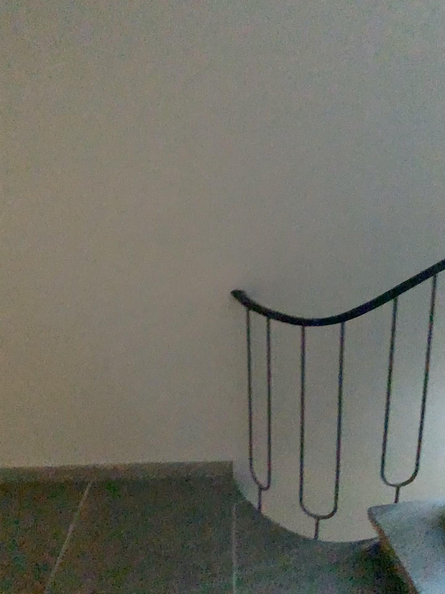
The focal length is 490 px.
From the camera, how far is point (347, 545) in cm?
192

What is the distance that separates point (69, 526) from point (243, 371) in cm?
97

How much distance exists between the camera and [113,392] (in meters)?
2.24

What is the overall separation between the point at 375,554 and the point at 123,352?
1293 mm

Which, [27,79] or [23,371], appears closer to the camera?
[27,79]

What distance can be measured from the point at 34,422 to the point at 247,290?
117cm

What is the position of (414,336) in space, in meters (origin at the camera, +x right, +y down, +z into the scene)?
(0.84, 0.20, 2.13)

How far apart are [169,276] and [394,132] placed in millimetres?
1059

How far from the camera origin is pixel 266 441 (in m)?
2.28

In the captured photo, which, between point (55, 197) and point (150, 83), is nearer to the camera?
point (150, 83)

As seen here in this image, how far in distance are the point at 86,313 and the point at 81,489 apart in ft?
2.69

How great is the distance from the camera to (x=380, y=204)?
199 centimetres

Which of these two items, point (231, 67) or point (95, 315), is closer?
point (231, 67)

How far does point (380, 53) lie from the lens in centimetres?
183

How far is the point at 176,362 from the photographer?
2.19m

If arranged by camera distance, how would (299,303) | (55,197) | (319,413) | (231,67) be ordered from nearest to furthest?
1. (231,67)
2. (55,197)
3. (299,303)
4. (319,413)

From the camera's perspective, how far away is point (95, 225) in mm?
2018

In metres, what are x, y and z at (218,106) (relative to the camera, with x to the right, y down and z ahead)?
(-0.01, -0.70, 1.88)

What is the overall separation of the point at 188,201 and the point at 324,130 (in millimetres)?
602

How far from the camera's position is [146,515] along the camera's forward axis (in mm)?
2098

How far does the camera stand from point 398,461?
2.31 meters

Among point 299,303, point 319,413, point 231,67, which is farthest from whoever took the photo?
point 319,413

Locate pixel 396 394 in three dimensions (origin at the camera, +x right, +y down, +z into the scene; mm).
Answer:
(784, 466, 2211)
